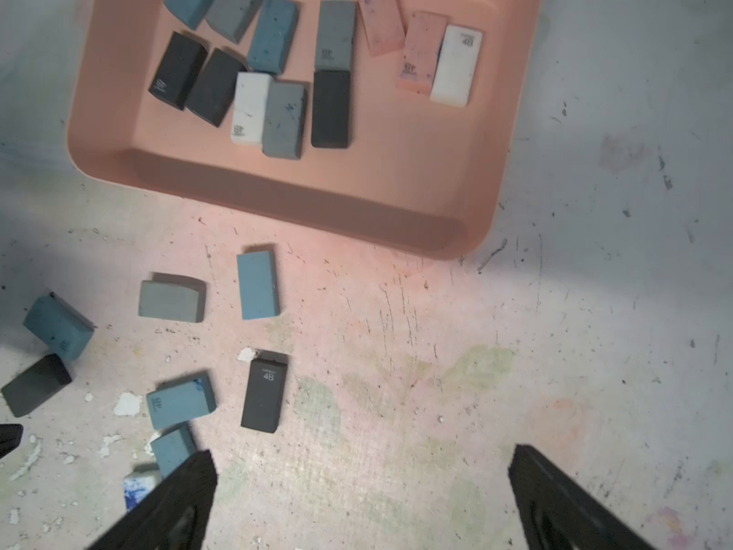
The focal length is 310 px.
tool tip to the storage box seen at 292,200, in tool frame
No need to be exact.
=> left: 47 millimeters; up: 37 millimeters; forward: 165 millimeters
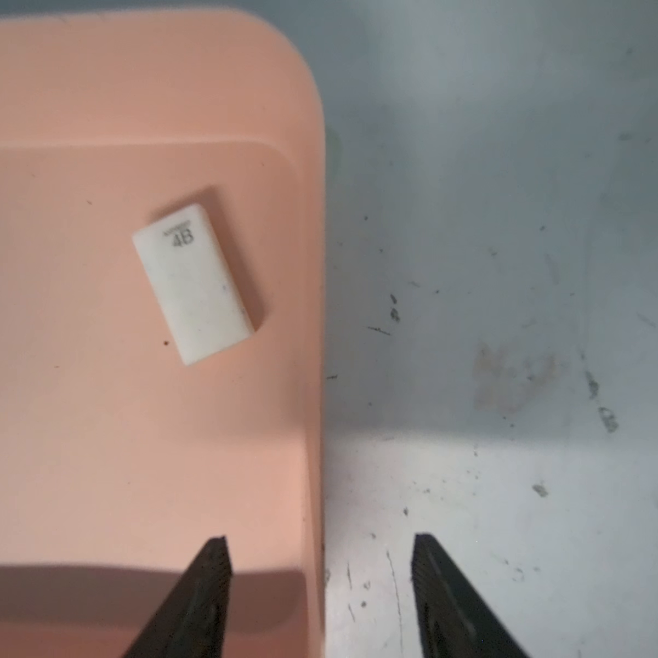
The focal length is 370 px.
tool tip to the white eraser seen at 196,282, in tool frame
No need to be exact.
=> left: 40 millimeters; up: 48 millimeters; forward: 57 millimeters
